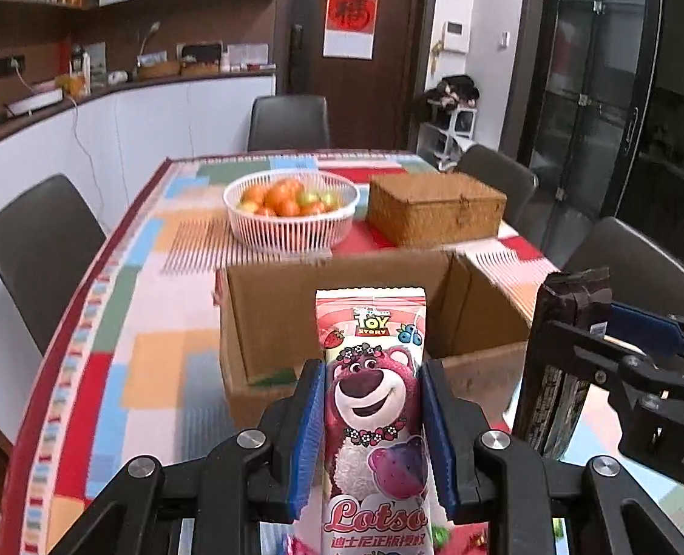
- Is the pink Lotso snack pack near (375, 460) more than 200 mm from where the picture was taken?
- No
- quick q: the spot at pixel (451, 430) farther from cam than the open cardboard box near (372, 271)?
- No
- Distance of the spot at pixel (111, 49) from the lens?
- 159.8 cm
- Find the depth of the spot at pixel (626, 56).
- 100.6 cm
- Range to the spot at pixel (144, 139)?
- 173.8 cm
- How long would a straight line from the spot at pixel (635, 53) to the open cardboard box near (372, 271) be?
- 158.9 cm
